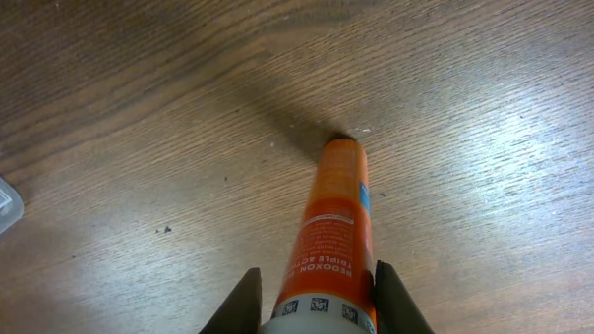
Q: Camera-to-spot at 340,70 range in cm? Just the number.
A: 16.9
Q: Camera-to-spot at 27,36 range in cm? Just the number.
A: 17.2
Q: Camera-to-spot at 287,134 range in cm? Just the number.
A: 18.8
